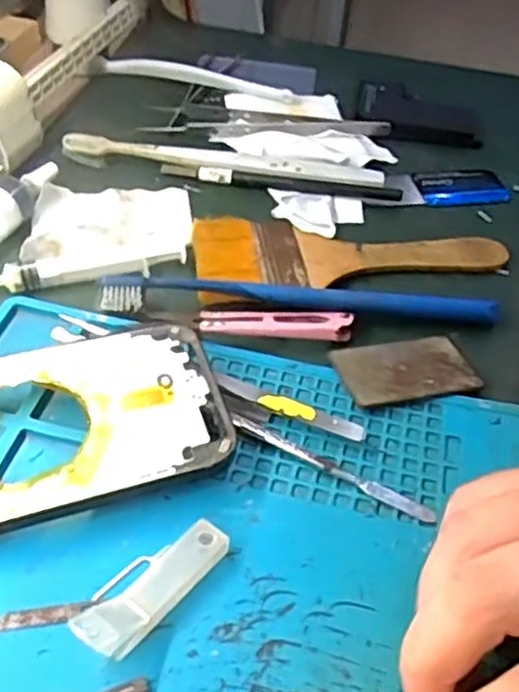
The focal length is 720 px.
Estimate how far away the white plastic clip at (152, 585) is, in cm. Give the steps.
Opposite edges: (87, 646), (228, 537)
Actual size parallel to the image plane ≈ 5.7 cm
Size in the image = √((228 − 87)² + (646 − 537)²) = 178 px
Depth = focal length × actual size / size in the image = 720 × 5.7 / 178 = 23.1 cm
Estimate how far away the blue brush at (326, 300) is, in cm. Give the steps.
Opposite edges: (101, 290), (500, 311)
Actual size parallel to the image plane ≈ 18.4 cm
Size in the image = √((500 − 101)² + (311 − 290)²) = 400 px
Depth = focal length × actual size / size in the image = 720 × 18.4 / 400 = 33.1 cm
